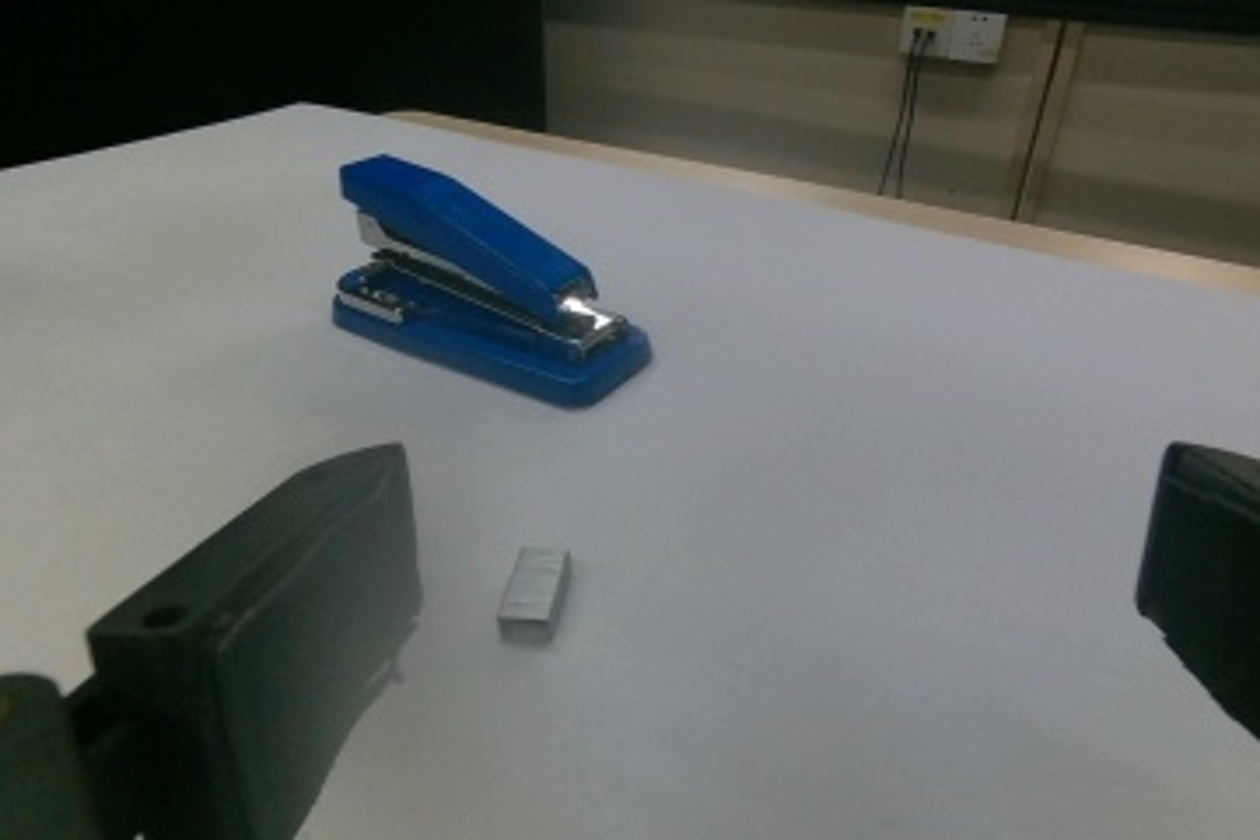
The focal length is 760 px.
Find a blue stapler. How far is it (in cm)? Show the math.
Location: (474, 295)
Opposite edges: (458, 370), (511, 218)
Span in pixels = √((511 - 458)² + (370 - 218)²) = 161 px
Physical span ≈ 5.9 cm
Distance from the camera = focal length × physical span / span in pixels = 760 × 5.9 / 161 = 27.9 cm
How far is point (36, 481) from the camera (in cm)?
22.7
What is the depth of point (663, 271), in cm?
36.0
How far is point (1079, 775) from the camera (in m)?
0.156
